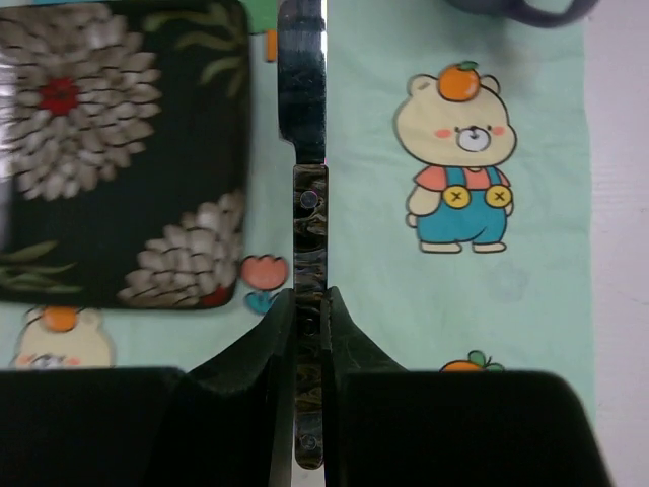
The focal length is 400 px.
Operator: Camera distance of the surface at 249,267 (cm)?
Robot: ~25.6 centimeters
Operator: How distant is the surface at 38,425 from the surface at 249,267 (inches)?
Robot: ~8.9 inches
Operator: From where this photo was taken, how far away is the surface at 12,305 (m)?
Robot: ~0.272 meters
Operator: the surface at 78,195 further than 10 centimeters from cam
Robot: yes
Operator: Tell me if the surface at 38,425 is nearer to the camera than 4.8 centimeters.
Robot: yes
